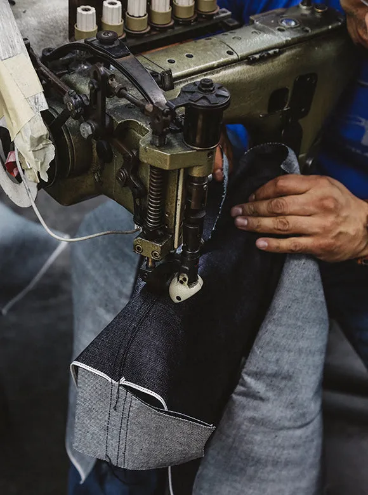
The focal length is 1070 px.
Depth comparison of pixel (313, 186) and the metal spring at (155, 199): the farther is pixel (313, 186).
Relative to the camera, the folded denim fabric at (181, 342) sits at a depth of 112.3 centimeters.
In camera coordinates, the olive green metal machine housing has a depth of 121.3 centimeters.
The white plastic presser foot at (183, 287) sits 110.1 centimeters from the camera.
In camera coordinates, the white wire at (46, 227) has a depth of 108.6 centimeters.
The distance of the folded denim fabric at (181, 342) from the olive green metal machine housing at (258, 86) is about 30.9 centimeters.
